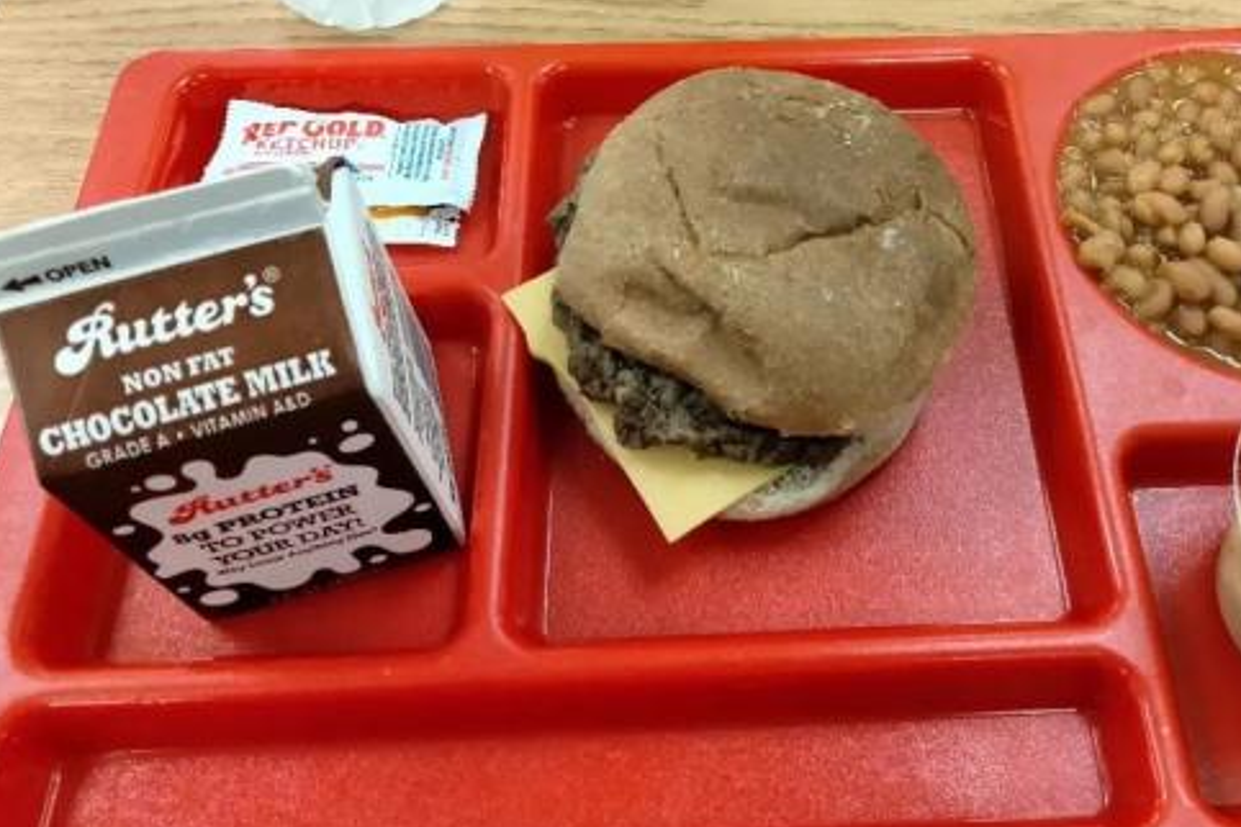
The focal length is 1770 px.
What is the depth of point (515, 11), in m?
0.492
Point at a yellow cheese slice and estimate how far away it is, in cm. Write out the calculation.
Pixel: (646, 468)
Opposite edges: (504, 296), (718, 512)
Size in the image = √((718 − 504)² + (512 − 296)²) = 304 px
Physical size ≈ 6.7 cm
Distance = focal length × physical size / size in the image = 1770 × 6.7 / 304 = 39.0 cm
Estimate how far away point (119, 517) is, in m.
0.335
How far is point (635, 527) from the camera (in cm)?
41.0
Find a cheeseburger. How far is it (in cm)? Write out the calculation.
Pixel: (764, 281)
Opposite edges: (671, 86), (856, 481)
Size in the image = √((856 − 671)² + (481 − 86)²) = 436 px
Physical size ≈ 9.6 cm
Distance = focal length × physical size / size in the image = 1770 × 9.6 / 436 = 39.0 cm
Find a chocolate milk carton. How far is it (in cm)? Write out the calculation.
Pixel: (227, 383)
Opposite edges: (1, 235), (453, 543)
Size in the image = √((453 − 1)² + (543 − 235)²) = 547 px
Physical size ≈ 10.0 cm
Distance = focal length × physical size / size in the image = 1770 × 10.0 / 547 = 32.4 cm
